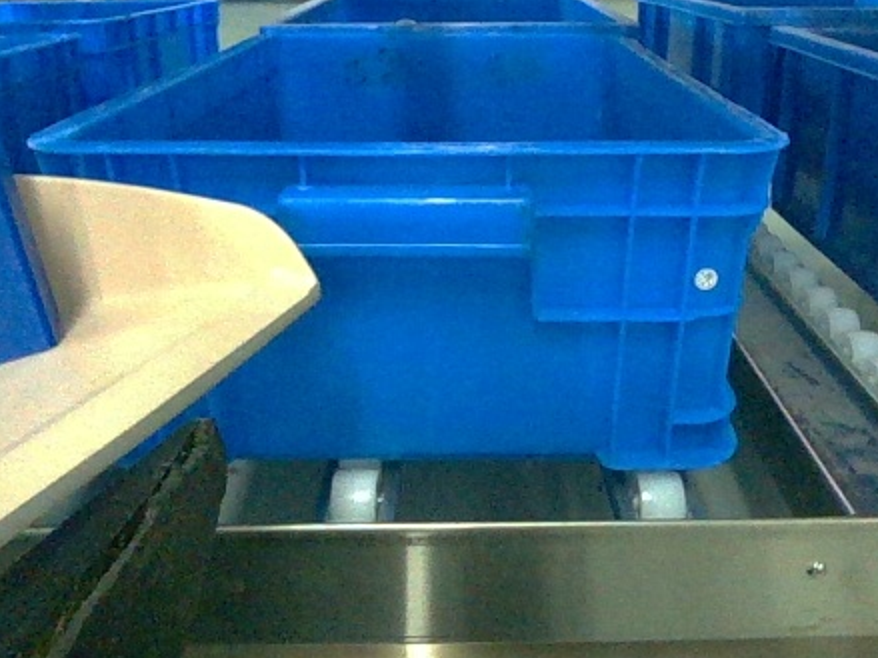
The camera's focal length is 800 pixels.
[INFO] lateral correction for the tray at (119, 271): Left.
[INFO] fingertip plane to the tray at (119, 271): 19.0cm.
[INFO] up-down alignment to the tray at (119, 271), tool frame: 8.9cm down.
